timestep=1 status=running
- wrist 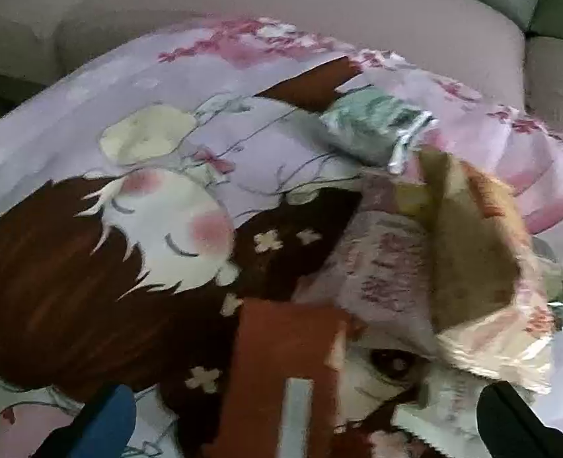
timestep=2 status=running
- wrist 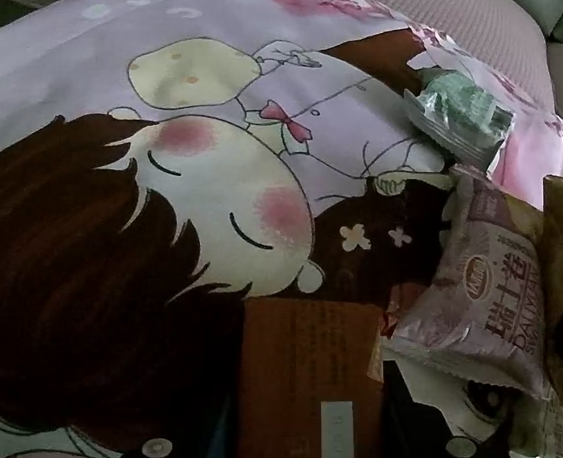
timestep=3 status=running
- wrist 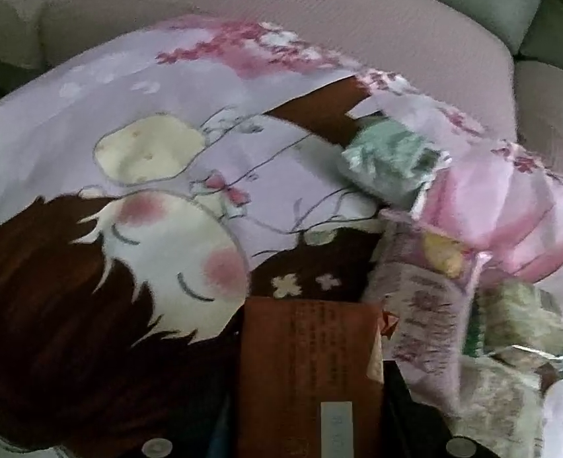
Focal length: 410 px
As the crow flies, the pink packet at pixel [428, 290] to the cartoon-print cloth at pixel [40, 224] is 7.4 inches.
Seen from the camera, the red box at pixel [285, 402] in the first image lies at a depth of 5.1 inches.
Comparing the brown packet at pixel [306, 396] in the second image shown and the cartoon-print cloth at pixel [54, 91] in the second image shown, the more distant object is the cartoon-print cloth.
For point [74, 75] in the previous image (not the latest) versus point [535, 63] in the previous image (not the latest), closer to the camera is point [74, 75] in the previous image (not the latest).
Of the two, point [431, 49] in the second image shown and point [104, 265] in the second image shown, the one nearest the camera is point [104, 265] in the second image shown.
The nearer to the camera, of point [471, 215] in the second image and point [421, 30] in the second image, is point [471, 215] in the second image.
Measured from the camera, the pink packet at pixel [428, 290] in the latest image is 6.5 inches away.
